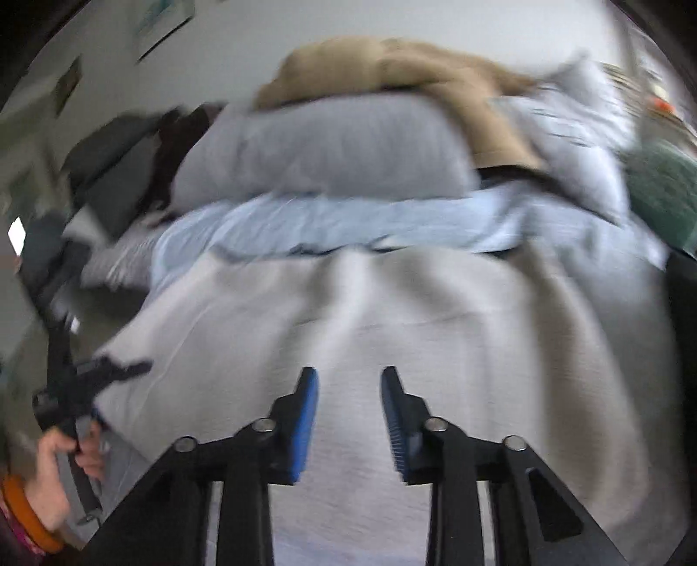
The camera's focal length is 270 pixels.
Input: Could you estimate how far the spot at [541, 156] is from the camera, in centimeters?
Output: 37.7cm from the camera.
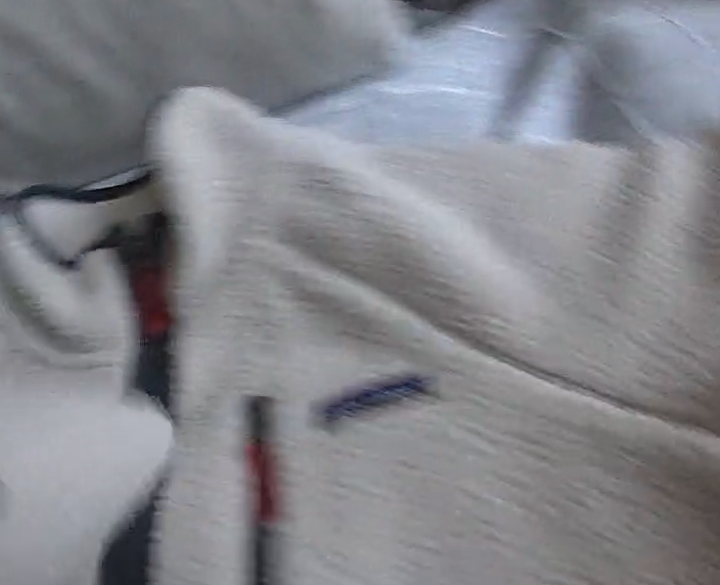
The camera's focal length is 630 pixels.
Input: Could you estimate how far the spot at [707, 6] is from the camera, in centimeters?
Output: 32.8cm from the camera.
